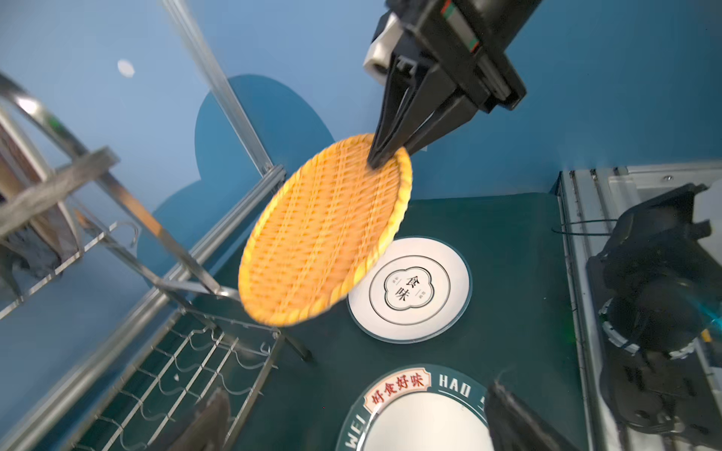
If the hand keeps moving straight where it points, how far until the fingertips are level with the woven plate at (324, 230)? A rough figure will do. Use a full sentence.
In the gripper's forward direction, the gap from the tips to the woven plate measures 14 cm.
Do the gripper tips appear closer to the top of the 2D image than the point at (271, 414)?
Yes.
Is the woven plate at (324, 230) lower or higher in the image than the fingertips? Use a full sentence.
The woven plate at (324, 230) is higher in the image.
